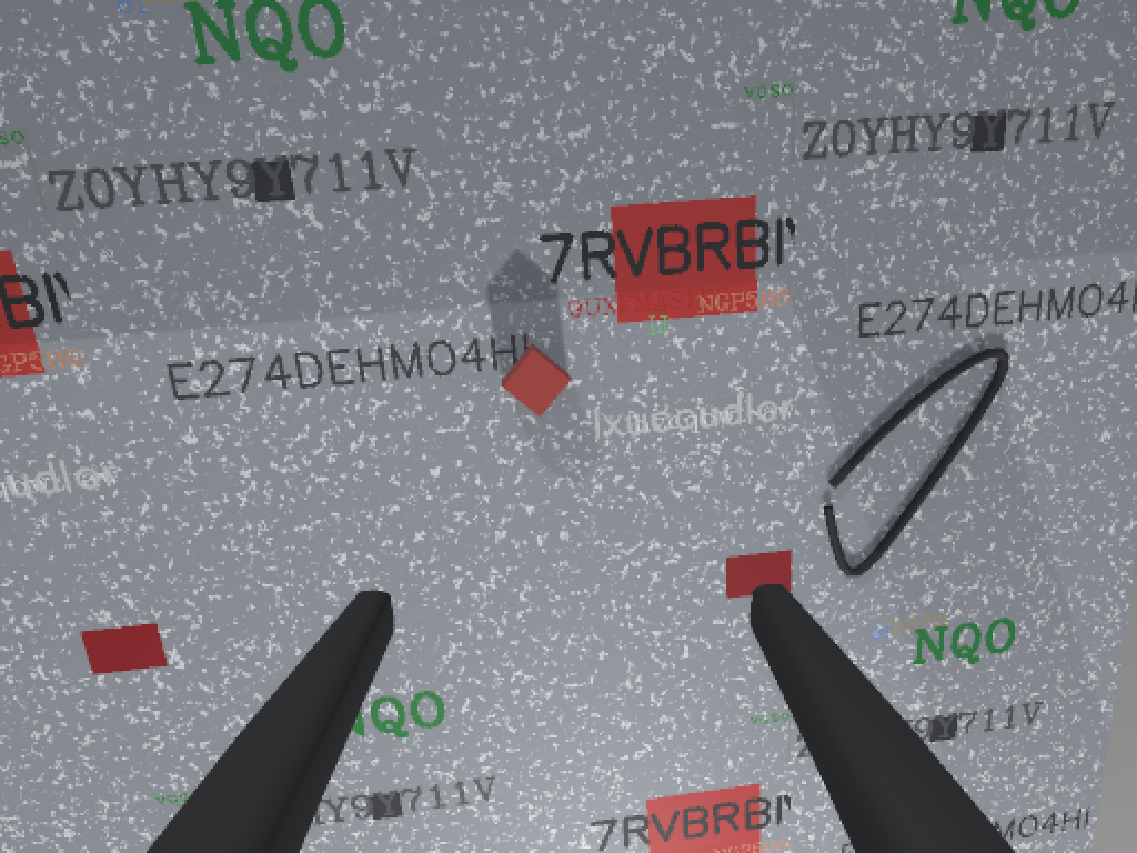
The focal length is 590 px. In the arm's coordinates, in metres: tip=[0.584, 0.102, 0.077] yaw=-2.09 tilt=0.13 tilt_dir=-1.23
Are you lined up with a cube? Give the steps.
Cube: at (536, 380)
Where the gripper would land: (537, 417)
Gap right in the picture ≈ 0.000 m
Gap up in the picture ≈ 0.021 m
Picture right, in the arm's axes = (cos(yaw), sin(yaw)) = (cos(-2.09), sin(-2.09)) = (-0.496, -0.868)
Picture up, in the arm's axes = (-sin(yaw), cos(yaw)) = (0.868, -0.496)
Move = gap right × picture right + gap up × picture up = 0.000 × (-0.496, -0.868) + 0.021 × (0.868, -0.496) = (0.018, -0.010) m
Goal = tip + move = (0.584, 0.102) + (0.018, -0.010) = (0.602, 0.092) m
Distance to move = √(0.018² + (-0.010)²) = 0.021 m
Lined up (within 0.02 m)? 0.021 ≥ 0.02, so no
